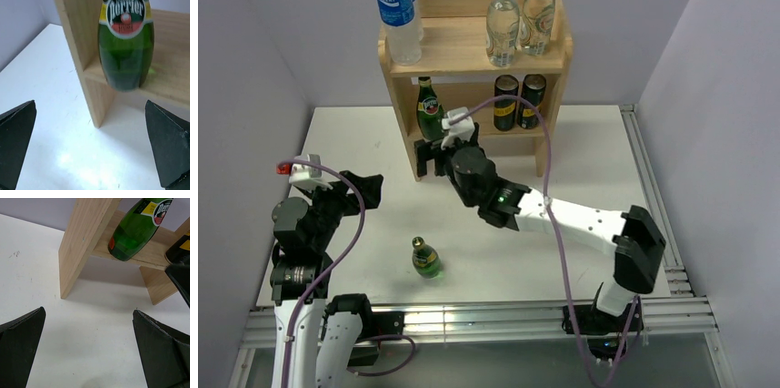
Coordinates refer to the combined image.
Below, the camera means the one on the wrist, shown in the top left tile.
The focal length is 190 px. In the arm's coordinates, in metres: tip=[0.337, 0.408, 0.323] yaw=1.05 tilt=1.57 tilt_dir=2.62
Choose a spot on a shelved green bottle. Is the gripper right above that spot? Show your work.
Shelved green bottle: at (125, 35)
Going straight down, the gripper lands at: (117, 187)
Gap right in the picture ~ 0.035 m
Gap up in the picture ~ 0.077 m
Picture right, in the arm's axes = (cos(yaw), sin(yaw)) = (cos(1.05), sin(1.05)) = (0.498, 0.867)
Picture up, in the arm's axes = (-sin(yaw), cos(yaw)) = (-0.867, 0.498)
Move = gap right * picture right + gap up * picture up = 0.035 * (0.498, 0.867) + 0.077 * (-0.867, 0.498) = (-0.049, 0.069) m
New position = tip + move = (0.337, 0.408) + (-0.049, 0.069) = (0.288, 0.477) m
Distance to move = sqrt((-0.049)**2 + 0.069**2) = 0.085 m
Lined up (within 0.02 m)? 0.085 >= 0.02, so no
